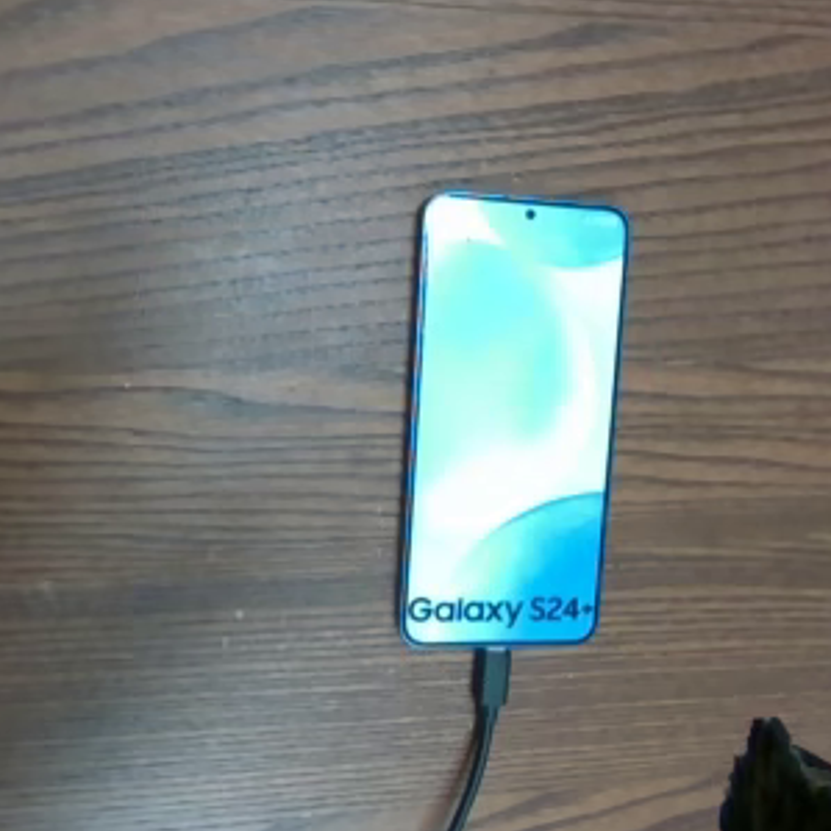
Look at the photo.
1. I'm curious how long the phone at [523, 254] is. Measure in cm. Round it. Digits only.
16
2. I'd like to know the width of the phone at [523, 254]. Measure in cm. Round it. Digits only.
7
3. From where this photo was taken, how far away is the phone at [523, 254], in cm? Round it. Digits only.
31
